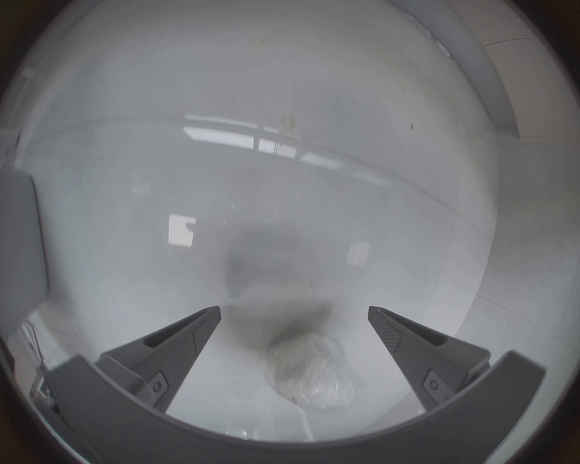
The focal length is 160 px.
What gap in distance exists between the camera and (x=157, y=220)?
8.5 centimetres

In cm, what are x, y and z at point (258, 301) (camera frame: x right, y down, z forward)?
(-2.5, 5.4, 11.4)

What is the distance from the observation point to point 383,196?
0.126m

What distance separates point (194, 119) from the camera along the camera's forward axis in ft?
0.261

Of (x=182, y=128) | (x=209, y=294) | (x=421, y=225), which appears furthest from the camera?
(x=421, y=225)

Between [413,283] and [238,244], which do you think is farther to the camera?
[413,283]

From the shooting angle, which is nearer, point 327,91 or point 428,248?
point 327,91

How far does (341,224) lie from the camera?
11.9 centimetres

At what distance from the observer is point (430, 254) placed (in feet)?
0.539

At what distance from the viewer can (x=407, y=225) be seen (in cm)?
14.1

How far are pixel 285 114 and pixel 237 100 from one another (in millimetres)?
35

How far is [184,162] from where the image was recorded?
8.4 centimetres

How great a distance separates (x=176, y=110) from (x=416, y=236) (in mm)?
250

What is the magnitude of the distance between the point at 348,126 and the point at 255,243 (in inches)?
4.61

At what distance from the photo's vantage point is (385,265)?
0.462ft

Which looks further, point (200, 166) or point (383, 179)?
point (383, 179)

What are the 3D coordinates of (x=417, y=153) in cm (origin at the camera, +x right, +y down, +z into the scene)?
(14.2, -8.8, 13.1)

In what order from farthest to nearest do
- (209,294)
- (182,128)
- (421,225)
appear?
(421,225), (209,294), (182,128)

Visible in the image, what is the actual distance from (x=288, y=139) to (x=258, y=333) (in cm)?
15.6

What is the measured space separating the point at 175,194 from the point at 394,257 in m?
0.198

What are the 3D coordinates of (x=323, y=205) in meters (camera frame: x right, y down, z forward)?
(0.025, -0.020, 0.113)

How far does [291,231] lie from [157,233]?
94 millimetres

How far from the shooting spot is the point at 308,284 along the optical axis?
12.2cm
